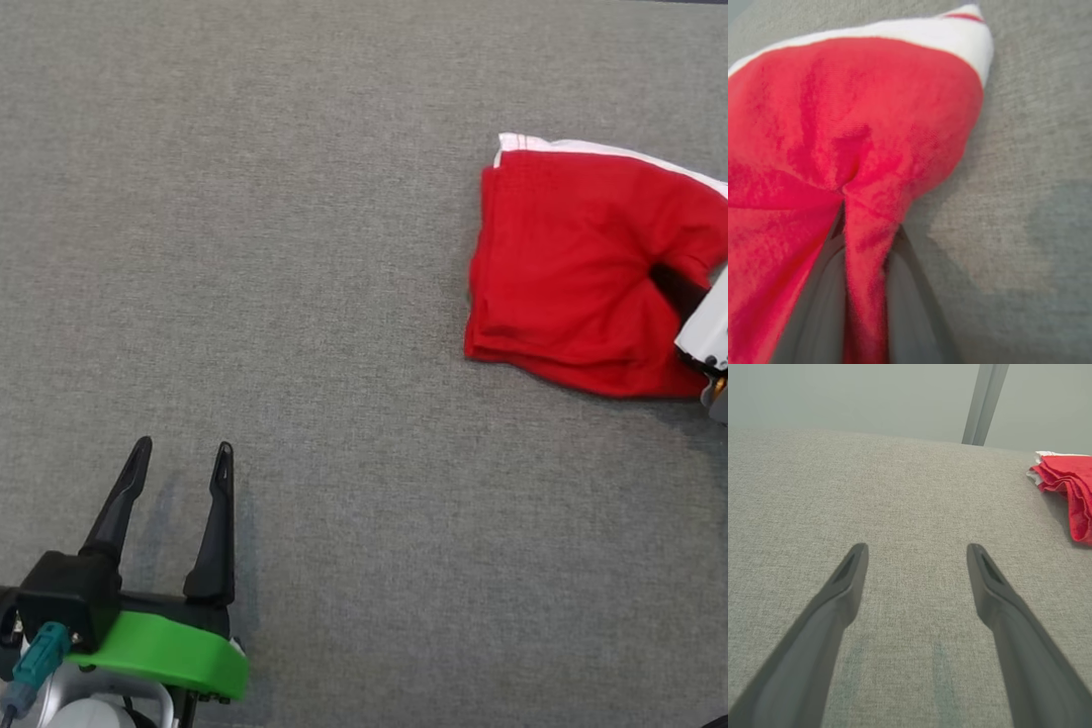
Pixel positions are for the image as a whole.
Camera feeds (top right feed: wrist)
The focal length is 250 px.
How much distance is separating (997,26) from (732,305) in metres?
0.143

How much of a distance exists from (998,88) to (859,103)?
0.049 metres

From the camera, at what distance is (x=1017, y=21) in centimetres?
9.6

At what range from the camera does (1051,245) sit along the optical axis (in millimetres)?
81

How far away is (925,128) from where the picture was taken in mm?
76

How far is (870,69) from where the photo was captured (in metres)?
0.081

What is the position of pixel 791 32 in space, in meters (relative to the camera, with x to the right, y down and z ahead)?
(-0.078, -0.101, 0.152)

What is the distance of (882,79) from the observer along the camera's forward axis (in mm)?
80

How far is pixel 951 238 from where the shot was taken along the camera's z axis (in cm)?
9.1

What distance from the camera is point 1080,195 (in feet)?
0.265

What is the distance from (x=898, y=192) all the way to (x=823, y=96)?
0.139ft

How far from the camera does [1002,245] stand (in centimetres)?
8.5

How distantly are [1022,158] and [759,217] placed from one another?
0.305 feet

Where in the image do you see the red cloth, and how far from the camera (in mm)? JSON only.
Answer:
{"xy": [816, 152], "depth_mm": 84}

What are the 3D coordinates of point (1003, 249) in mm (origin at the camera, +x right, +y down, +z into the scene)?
(29, 21, 85)
